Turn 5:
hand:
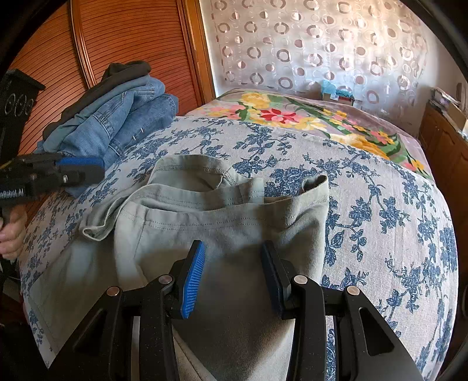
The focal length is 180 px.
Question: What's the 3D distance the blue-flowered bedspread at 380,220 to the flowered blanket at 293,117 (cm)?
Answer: 88.9 centimetres

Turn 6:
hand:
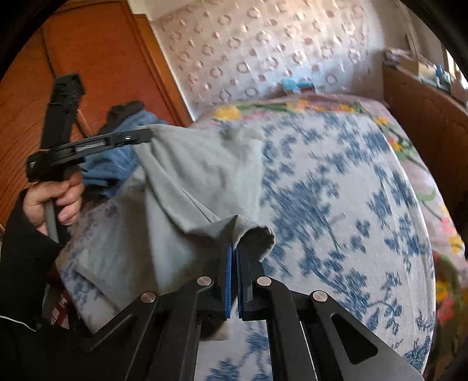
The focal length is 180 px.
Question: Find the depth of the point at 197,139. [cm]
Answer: 23.8 centimetres

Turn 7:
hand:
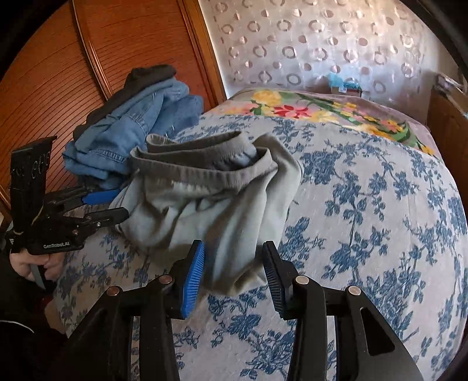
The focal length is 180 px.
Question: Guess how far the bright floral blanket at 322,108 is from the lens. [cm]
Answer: 85.9 centimetres

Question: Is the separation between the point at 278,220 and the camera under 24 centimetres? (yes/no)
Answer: yes

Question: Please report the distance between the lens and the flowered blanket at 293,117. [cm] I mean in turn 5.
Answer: 86.2 centimetres

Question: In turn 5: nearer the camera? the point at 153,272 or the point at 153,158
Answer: the point at 153,272

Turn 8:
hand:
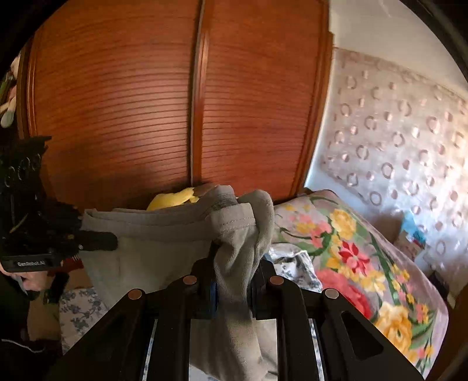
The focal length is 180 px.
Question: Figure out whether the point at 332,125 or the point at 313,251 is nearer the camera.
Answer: the point at 313,251

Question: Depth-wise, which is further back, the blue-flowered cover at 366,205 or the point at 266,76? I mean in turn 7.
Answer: the point at 266,76

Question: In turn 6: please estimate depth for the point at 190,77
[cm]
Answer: 186.4 centimetres

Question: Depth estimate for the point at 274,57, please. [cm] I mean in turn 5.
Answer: 140.9 centimetres

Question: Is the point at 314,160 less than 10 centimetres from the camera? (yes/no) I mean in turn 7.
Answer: no

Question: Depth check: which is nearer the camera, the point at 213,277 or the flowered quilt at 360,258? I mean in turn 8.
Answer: the point at 213,277

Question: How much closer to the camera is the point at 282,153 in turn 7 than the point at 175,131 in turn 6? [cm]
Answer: 8.3 centimetres

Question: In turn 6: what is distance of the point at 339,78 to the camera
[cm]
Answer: 134.1 centimetres

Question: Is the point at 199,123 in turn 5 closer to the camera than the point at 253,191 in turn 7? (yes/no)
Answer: no

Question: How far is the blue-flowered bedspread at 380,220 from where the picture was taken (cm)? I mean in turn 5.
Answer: 12.4 centimetres

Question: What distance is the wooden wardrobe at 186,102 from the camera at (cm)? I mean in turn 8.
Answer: 63.9 centimetres

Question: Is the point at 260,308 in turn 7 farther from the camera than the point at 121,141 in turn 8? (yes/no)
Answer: no

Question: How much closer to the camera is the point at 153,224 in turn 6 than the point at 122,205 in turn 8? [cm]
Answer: 56.7 centimetres

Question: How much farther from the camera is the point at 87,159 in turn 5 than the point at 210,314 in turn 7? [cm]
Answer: 2.2 centimetres

